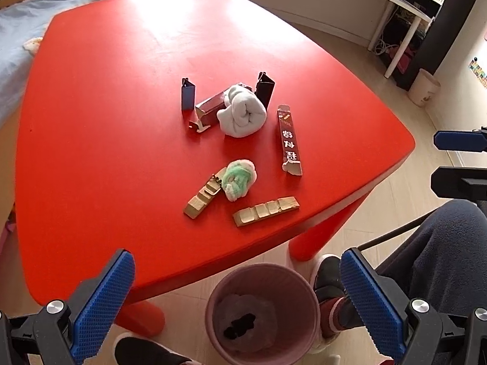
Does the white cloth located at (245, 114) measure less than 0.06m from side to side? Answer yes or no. yes
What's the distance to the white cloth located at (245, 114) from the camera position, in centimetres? roughly 24.0cm
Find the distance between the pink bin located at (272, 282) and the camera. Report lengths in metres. roughly 0.509m
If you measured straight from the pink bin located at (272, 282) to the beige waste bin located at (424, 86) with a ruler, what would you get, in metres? roughly 1.681m
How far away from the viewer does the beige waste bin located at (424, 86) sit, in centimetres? roughly 130.0cm
